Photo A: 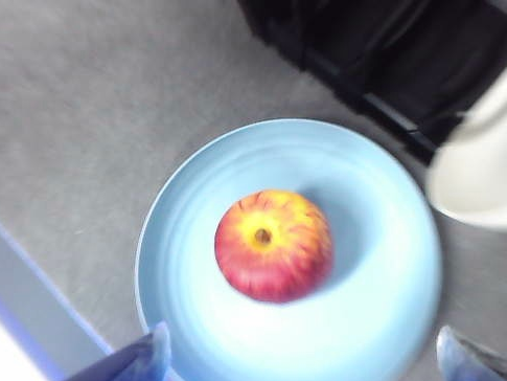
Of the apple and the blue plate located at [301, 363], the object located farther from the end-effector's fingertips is the blue plate.
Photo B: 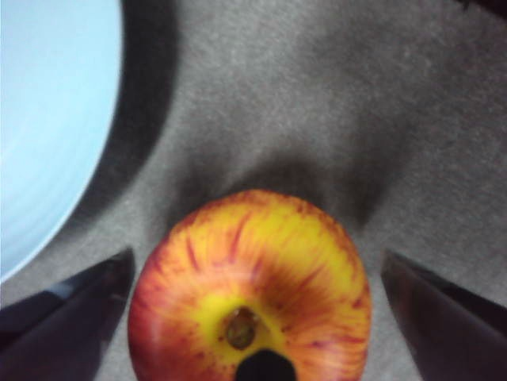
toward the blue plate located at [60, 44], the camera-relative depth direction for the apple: farther
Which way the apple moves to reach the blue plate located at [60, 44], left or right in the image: left.
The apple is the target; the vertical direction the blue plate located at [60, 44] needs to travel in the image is down.
